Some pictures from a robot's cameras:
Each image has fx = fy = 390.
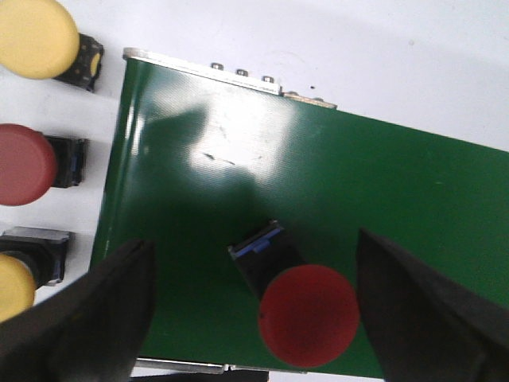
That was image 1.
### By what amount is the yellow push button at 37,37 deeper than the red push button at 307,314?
about 0.047m

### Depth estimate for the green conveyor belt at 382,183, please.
about 0.223m

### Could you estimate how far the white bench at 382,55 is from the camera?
about 0.289m

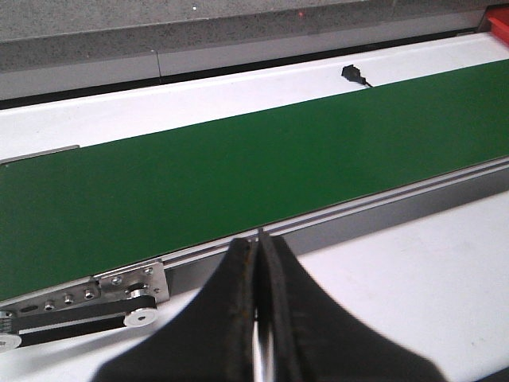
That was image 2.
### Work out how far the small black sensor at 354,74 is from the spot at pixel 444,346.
about 0.400m

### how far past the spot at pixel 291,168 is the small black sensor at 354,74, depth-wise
about 0.216m

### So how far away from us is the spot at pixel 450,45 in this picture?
about 0.691m

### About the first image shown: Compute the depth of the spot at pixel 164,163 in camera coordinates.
about 0.198m

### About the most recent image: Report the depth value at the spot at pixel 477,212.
about 0.444m

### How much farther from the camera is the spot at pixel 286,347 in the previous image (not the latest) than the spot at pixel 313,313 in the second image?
0.055m

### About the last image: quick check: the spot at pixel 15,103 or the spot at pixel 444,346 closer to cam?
the spot at pixel 444,346

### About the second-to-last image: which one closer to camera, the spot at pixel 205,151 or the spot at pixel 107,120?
the spot at pixel 205,151

